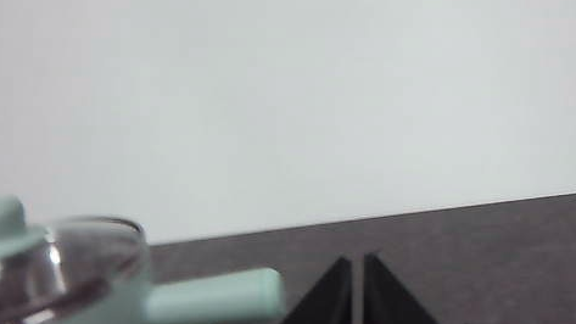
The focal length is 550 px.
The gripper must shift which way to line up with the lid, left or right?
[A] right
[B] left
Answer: [B] left
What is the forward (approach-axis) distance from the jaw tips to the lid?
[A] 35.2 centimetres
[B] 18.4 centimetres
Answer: [B] 18.4 centimetres
